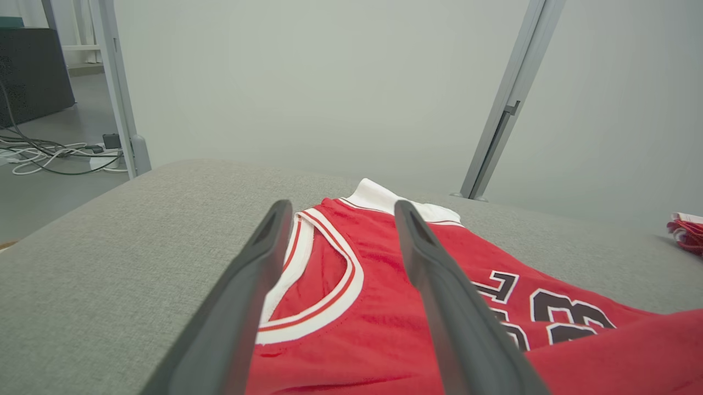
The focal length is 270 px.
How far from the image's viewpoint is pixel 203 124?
75.0 cm

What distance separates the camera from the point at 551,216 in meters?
0.430

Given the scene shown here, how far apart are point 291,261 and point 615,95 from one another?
77.9 cm

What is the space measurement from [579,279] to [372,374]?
0.263 metres

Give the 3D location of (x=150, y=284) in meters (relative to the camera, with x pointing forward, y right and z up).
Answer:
(0.220, -0.167, -0.079)

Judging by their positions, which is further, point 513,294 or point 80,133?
point 80,133

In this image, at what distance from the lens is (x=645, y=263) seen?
0.334 metres

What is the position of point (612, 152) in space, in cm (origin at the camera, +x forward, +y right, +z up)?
(63.3, 63.9, 9.2)

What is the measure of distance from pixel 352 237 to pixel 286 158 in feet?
1.720

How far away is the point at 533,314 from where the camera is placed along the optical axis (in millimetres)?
211

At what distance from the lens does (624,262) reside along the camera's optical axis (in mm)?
328

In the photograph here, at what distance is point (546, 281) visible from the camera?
0.236 meters

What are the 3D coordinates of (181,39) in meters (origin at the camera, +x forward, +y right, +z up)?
(0.651, -0.418, 0.375)

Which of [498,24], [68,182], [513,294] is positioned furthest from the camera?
[68,182]

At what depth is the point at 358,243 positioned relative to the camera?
0.923ft

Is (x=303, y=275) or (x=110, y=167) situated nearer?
(x=303, y=275)

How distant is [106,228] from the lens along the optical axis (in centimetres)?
27.6

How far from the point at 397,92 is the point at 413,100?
4.1 cm

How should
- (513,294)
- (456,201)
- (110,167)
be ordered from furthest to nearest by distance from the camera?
(110,167)
(456,201)
(513,294)

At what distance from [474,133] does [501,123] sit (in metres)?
0.070

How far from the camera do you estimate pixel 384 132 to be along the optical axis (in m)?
0.687

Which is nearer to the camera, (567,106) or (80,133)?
(567,106)

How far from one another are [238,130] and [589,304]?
30.57 inches
